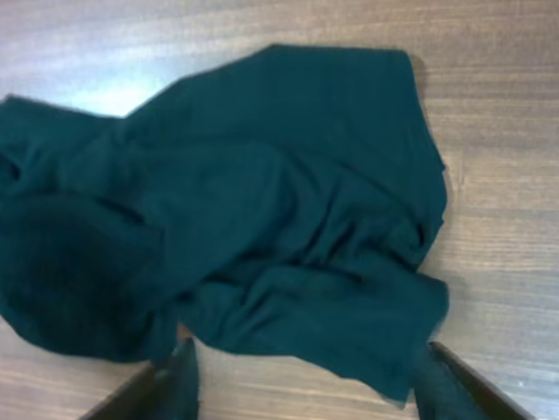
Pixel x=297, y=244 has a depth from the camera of 38.6 centimetres.
